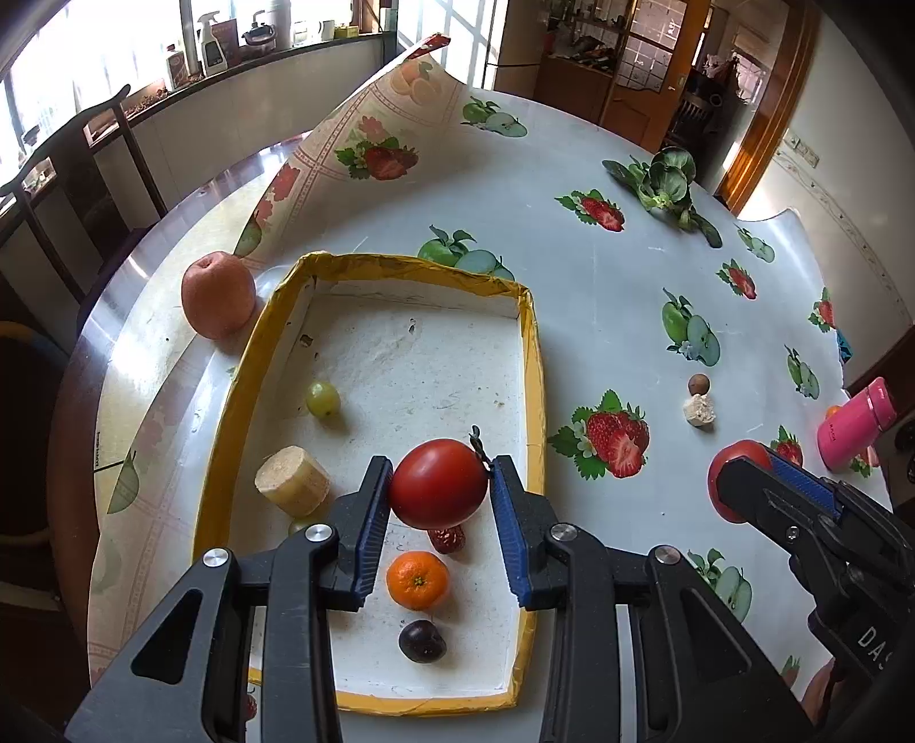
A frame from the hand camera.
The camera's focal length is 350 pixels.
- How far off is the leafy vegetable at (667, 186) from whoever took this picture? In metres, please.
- It's 0.375 metres away.
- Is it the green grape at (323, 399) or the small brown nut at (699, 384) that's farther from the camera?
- It would be the small brown nut.
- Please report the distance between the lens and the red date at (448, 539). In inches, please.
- 7.4 inches or so.
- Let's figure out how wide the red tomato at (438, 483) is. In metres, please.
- 0.033 metres, roughly.
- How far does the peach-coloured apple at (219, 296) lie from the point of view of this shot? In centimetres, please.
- Somewhere near 23.5 centimetres.
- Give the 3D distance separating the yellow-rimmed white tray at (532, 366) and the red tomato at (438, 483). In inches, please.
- Close to 6.1 inches.
